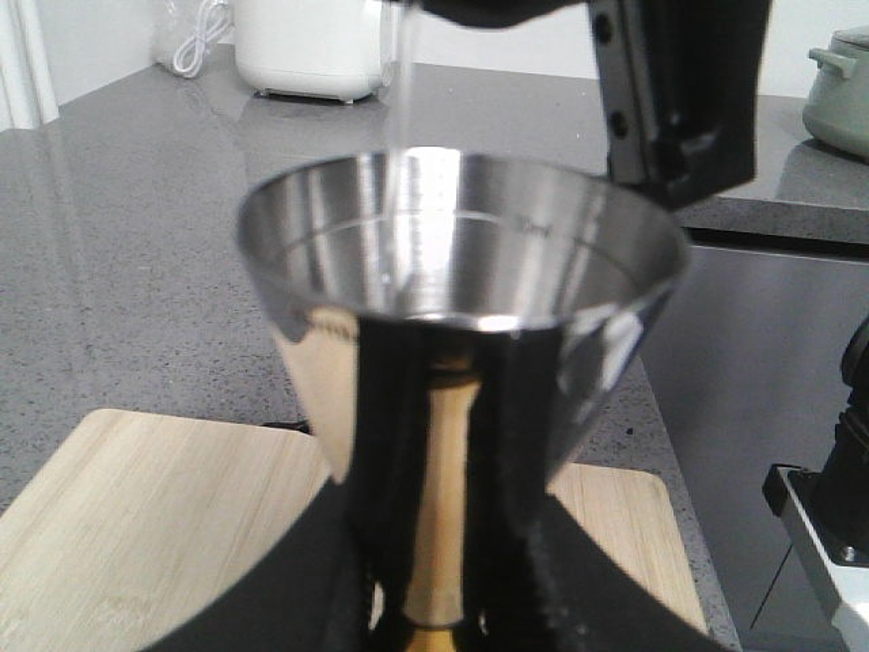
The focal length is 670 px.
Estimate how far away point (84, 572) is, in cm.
25.2
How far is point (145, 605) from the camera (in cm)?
24.3
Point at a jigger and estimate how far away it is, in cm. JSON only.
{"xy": [459, 302], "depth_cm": 10.6}
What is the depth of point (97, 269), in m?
0.487
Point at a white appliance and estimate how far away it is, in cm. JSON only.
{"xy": [312, 48], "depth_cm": 89.0}
